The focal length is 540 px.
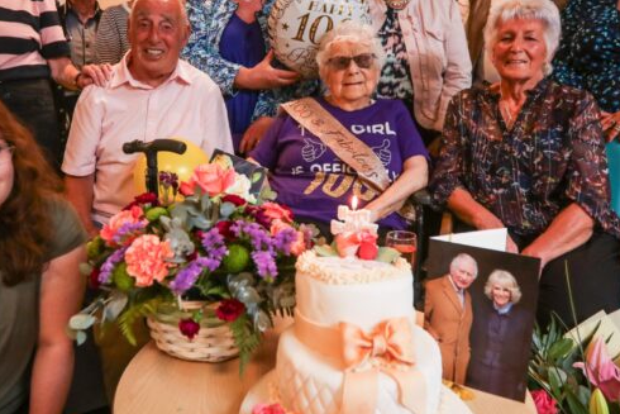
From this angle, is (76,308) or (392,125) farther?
(392,125)

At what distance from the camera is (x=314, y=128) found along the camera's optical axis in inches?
77.3

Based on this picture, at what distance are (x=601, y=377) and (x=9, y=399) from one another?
4.24 feet

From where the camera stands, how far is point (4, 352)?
1.20 meters

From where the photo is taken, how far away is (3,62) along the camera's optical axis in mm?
2033

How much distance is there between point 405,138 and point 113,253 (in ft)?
4.08

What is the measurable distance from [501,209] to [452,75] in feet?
2.32

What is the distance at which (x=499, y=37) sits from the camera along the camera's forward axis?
5.90 feet

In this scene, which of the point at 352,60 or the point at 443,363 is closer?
the point at 443,363

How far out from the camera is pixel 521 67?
1760 millimetres

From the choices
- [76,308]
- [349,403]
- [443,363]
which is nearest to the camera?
[349,403]

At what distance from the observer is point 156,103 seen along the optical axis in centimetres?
194

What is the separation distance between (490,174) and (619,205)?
1.63 feet

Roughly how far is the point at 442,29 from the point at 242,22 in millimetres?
836

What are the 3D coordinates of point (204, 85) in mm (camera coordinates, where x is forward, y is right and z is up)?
(2019, -403, 464)

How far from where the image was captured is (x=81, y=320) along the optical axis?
1016mm

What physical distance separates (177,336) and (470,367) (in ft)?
1.83

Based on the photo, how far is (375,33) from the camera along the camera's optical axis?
6.79 ft

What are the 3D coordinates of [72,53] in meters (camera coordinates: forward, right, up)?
(2.86, -1.29, 0.84)

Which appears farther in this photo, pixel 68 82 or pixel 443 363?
pixel 68 82

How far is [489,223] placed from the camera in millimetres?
1791

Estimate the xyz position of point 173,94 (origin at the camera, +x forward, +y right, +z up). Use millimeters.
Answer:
(1964, -505, 419)

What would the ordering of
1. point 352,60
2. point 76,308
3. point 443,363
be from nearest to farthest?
point 443,363 < point 76,308 < point 352,60
